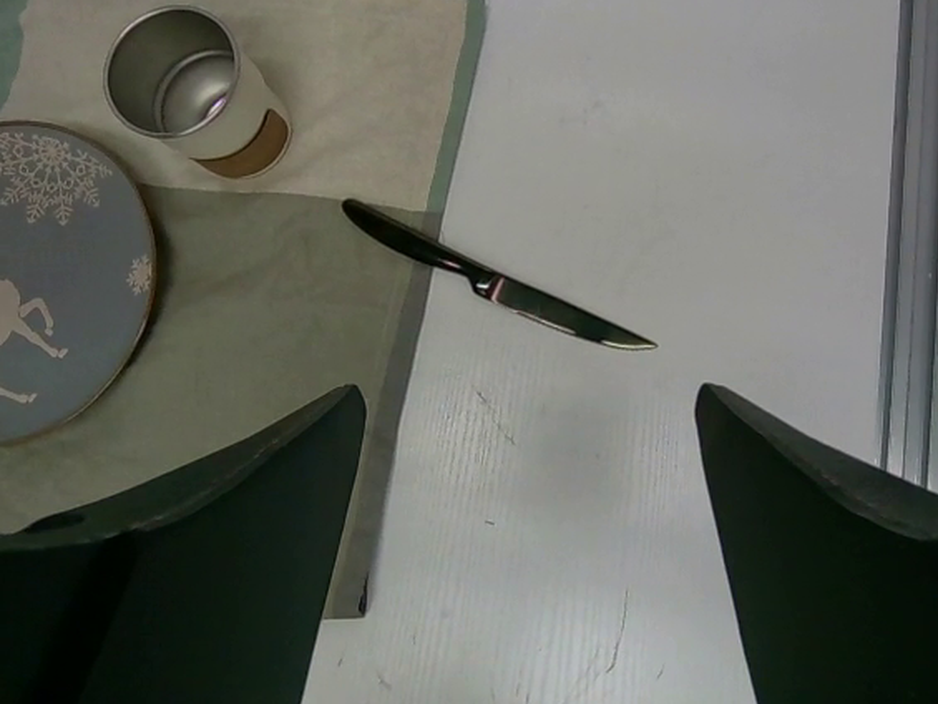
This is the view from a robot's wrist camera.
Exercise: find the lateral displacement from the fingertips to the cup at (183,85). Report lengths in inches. Left by 8.5 in.
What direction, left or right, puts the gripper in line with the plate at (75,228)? Left.
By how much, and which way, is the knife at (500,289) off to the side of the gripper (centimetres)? Left by 1.9 cm.
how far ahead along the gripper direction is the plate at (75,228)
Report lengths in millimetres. Approx. 237 mm.
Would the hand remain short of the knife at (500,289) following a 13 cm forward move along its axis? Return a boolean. True
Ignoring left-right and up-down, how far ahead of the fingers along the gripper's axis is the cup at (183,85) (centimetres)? Approx. 28.8 cm.
